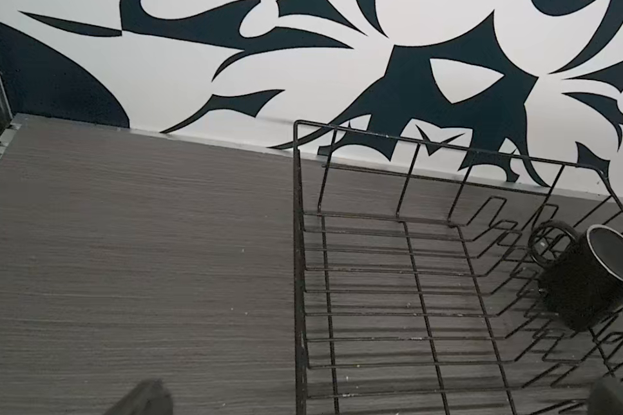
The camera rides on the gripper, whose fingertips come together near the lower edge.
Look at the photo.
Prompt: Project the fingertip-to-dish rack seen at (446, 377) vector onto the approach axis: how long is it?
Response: 25.3 centimeters.

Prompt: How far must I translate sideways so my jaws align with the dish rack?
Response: Right 8.2 centimeters.

